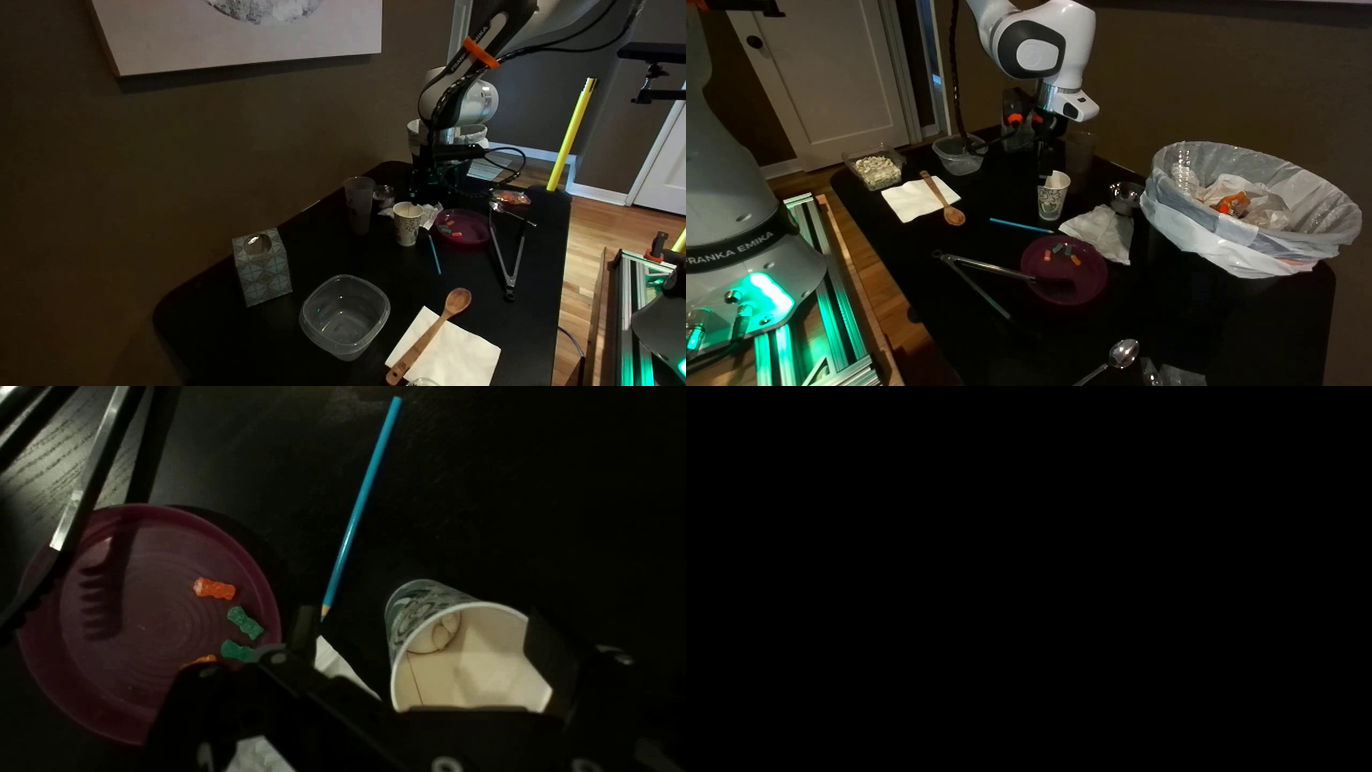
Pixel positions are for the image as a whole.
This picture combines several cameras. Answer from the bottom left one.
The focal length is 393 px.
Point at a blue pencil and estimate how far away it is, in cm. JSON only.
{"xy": [360, 504], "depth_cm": 29.4}
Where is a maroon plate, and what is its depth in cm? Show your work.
Position in the image: (155, 611)
Edge pixels: (39, 686), (236, 540)
Span in the image = sqrt((236 - 39)^2 + (686 - 540)^2) = 245 px
Real span: about 18.3 cm
Distance = focal length * real span / span in the image = 393 * 18.3 / 245 = 29.4 cm
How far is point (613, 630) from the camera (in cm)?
33.3
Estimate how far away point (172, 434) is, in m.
0.28
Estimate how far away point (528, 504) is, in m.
0.30
